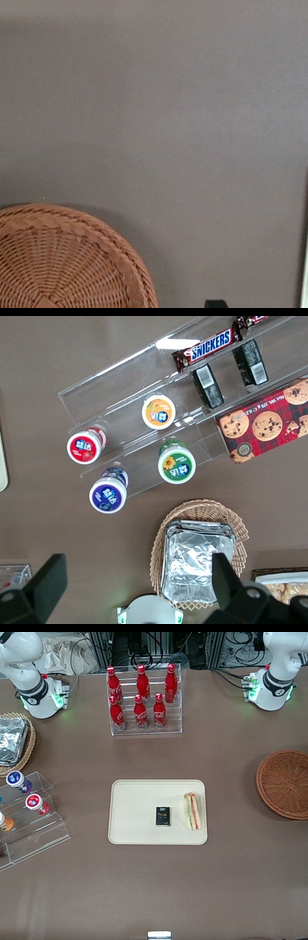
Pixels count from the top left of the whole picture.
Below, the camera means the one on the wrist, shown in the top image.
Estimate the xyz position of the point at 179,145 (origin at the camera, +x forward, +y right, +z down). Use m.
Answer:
(0.584, 0.033, -0.011)

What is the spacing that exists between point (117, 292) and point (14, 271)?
13.9 cm

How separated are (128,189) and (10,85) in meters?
0.206

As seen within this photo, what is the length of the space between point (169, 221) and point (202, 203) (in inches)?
1.98

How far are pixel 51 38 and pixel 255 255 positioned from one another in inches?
15.59

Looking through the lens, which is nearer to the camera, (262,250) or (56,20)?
(56,20)

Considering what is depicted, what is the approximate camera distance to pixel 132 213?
586 mm

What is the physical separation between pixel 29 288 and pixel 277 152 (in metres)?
0.374

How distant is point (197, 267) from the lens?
59.7 cm

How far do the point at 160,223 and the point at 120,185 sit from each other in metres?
0.074

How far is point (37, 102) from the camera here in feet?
1.866

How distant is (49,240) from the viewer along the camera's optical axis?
0.567m

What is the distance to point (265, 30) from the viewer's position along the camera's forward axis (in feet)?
1.909

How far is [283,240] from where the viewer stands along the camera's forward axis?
603 mm

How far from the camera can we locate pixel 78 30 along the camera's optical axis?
56.7 cm

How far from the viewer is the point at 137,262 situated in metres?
0.532

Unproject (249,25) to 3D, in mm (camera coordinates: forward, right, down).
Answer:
(580, 124, -168)

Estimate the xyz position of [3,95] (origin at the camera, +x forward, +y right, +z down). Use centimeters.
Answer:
(56.6, -19.6, -7.6)

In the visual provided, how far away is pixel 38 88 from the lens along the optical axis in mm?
568
